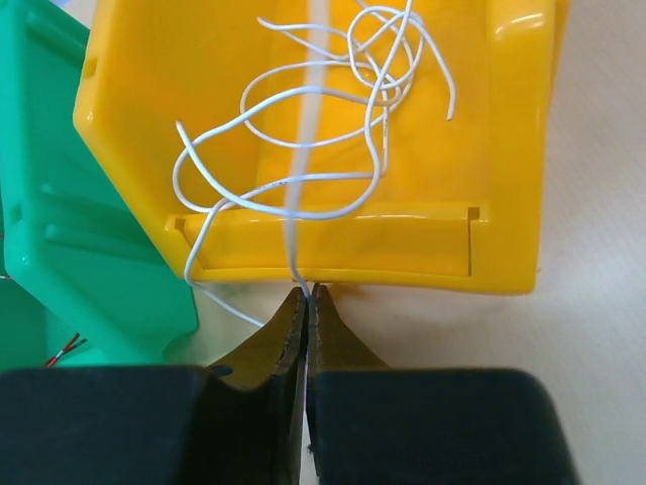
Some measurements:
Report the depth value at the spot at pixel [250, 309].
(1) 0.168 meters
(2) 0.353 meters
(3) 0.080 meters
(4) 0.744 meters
1

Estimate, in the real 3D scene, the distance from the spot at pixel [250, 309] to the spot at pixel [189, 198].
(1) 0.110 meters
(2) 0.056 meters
2

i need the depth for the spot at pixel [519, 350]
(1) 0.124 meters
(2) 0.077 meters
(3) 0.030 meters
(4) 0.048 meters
1

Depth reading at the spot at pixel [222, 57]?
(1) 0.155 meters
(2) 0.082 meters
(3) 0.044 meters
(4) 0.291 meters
1

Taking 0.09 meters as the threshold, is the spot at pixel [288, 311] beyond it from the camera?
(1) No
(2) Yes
2

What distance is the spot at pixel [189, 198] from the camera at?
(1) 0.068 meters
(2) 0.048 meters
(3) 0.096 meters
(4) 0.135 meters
4

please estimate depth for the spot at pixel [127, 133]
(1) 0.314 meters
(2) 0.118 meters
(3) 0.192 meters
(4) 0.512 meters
2

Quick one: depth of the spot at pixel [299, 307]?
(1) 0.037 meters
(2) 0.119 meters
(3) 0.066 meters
2

